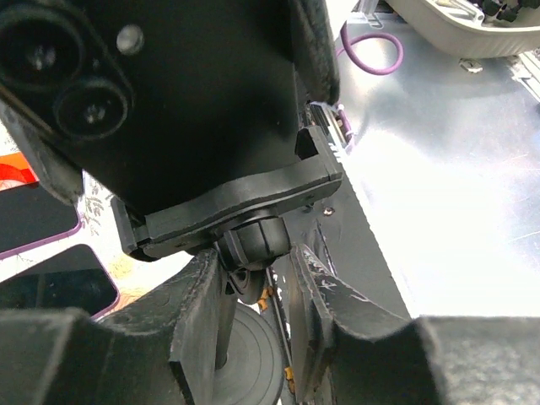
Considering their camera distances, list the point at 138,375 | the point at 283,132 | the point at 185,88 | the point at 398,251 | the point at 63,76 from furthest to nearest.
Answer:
the point at 398,251
the point at 283,132
the point at 185,88
the point at 63,76
the point at 138,375

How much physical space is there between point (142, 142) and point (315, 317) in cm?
6.6

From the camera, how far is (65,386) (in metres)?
0.029

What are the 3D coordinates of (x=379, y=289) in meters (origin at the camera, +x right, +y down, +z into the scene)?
(0.106, 0.085, 0.353)

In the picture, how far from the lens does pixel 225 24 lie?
0.281ft

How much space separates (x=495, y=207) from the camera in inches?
17.49

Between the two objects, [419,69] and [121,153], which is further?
[419,69]

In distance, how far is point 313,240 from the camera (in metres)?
0.376

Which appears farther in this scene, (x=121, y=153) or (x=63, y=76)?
(x=121, y=153)

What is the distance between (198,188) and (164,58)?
50 mm

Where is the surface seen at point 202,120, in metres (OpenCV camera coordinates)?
(-0.019, -0.024, 0.105)

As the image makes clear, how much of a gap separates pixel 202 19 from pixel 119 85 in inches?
0.95

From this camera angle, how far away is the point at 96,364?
0.032 m

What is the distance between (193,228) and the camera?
0.403ft

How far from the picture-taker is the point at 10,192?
346mm

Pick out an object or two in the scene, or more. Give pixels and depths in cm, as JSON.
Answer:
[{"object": "ball joint", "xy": [256, 245], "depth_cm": 12.7}]

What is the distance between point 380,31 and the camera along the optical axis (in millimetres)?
640
